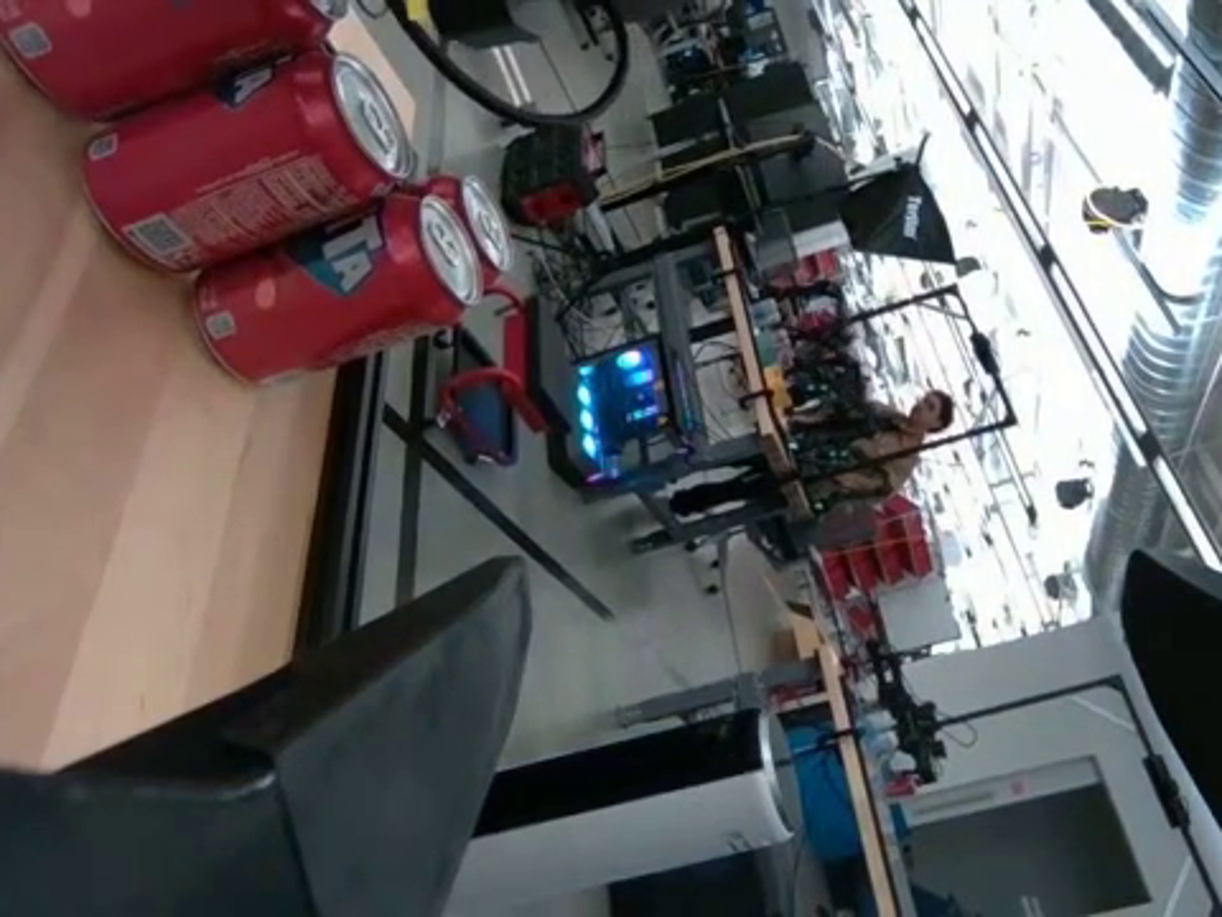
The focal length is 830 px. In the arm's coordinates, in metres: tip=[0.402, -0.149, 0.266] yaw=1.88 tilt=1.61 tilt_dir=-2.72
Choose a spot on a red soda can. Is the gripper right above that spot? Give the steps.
Red soda can: at (456, 189)
Going straight down, the gripper lands: left of the image
Error right in the image ≈ -0.123 m, ignoring height (the point only appears right of the landing spot because of the viewpoint)
Error up in the image ≈ 0.352 m
Image right, in the arm's axes = (cos(yaw), sin(yaw)) = (cos(1.88), sin(1.88)) = (-0.304, 0.953)
Image up, in the arm's axes = (-sin(yaw), cos(yaw)) = (-0.953, -0.304)
Move = error right * image right + error up * image up = -0.123 * (-0.304, 0.953) + 0.352 * (-0.953, -0.304) = (-0.298, -0.224) m
Target = tip + move = (0.402, -0.149) + (-0.298, -0.224) = (0.104, -0.373) m
Distance to move = sqrt((-0.298)^2 + (-0.224)^2) = 0.373 m
Lined up (within 0.02 m)? 0.373 >= 0.02, so no
